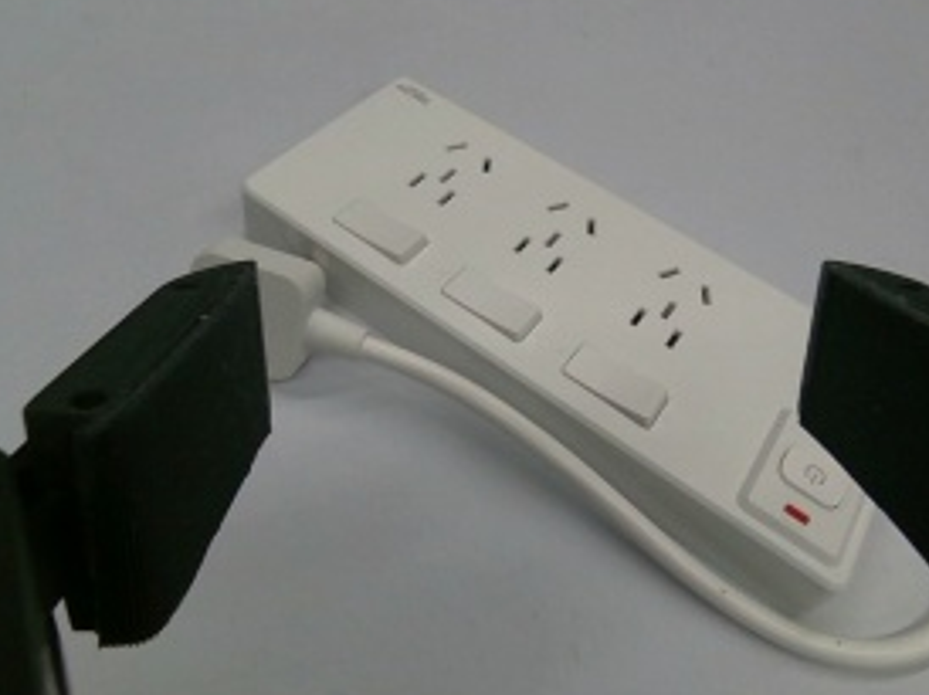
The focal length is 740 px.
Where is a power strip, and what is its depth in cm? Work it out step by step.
Pixel: (489, 259)
Edges: (322, 132), (869, 516)
Span in pixels = √((869 - 322)² + (516 - 132)²) = 668 px
True span ≈ 21.0 cm
Distance = focal length × true span / span in pixels = 740 × 21.0 / 668 = 23.3 cm
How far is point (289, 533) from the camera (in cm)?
19.9
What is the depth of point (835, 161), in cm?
33.1
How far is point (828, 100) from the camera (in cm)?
36.0
